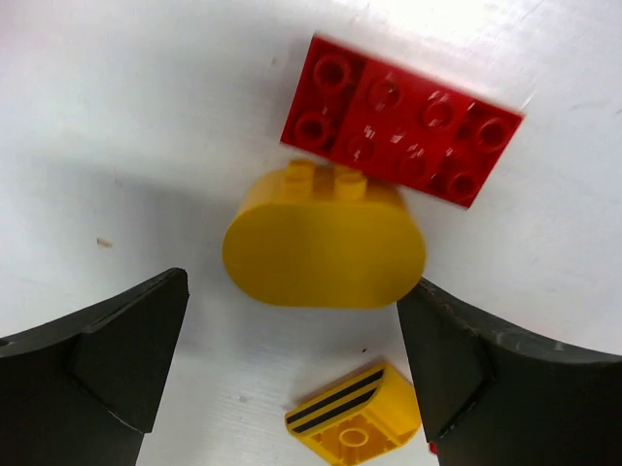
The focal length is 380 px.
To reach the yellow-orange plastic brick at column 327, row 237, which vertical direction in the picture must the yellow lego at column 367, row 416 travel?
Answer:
up
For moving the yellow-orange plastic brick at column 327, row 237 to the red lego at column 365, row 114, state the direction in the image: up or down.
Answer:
up
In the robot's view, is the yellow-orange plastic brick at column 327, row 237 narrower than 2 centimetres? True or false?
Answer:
false
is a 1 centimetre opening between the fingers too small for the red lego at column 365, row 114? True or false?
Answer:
true
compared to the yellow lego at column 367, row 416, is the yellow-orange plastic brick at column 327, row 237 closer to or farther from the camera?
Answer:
closer
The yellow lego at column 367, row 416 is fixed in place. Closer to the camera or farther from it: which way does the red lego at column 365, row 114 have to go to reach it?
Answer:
farther
